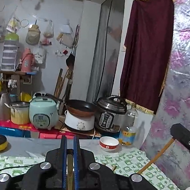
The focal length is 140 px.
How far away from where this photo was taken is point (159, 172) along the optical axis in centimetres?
57.8

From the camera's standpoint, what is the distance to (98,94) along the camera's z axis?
212.5 cm

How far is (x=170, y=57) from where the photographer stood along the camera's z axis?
700 mm

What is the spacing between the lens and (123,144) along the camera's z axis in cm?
84.4

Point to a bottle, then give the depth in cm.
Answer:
(129, 127), 85.2 cm

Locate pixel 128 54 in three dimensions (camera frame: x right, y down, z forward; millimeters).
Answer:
(305, -355, 1136)

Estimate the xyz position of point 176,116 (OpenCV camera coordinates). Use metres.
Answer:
(0.453, 0.104, 0.642)

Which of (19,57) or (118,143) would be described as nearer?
(118,143)

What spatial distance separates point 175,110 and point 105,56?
181.3 centimetres

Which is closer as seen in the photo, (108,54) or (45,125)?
(45,125)

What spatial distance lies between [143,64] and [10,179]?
1.077 m

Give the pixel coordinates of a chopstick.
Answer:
(70,178)

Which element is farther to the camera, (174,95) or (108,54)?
(108,54)

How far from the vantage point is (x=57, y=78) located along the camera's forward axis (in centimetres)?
239.9

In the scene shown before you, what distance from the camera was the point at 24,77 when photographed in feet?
6.200

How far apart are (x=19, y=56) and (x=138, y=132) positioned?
6.753 ft

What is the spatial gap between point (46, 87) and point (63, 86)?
329 millimetres

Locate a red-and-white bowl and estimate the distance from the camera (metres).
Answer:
[109,144], 0.769 metres

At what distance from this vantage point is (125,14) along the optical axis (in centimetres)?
128.0

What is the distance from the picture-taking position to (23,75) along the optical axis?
6.124 feet
